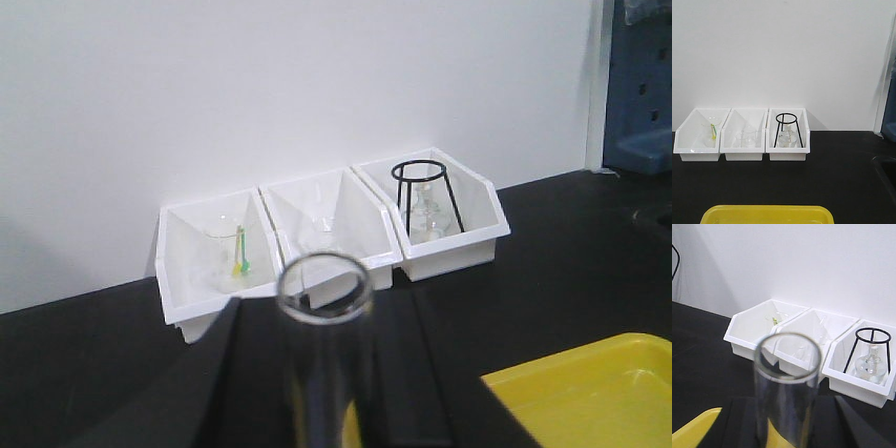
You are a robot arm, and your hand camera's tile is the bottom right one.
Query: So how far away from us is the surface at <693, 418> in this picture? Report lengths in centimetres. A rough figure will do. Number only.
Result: 63
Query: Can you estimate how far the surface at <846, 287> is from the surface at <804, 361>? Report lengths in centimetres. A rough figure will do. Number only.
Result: 77
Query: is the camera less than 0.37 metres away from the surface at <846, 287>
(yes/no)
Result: no
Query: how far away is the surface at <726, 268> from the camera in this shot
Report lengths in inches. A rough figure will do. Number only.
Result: 42
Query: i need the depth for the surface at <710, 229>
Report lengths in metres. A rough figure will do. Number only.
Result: 1.03
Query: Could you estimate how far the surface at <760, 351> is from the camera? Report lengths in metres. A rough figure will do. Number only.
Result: 0.09
